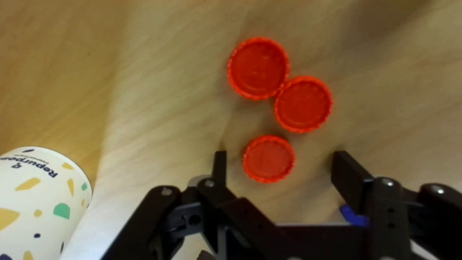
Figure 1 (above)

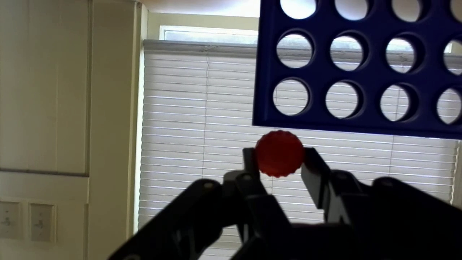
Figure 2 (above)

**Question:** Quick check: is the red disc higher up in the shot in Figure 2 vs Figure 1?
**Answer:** no

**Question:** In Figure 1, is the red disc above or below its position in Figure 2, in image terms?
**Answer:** above

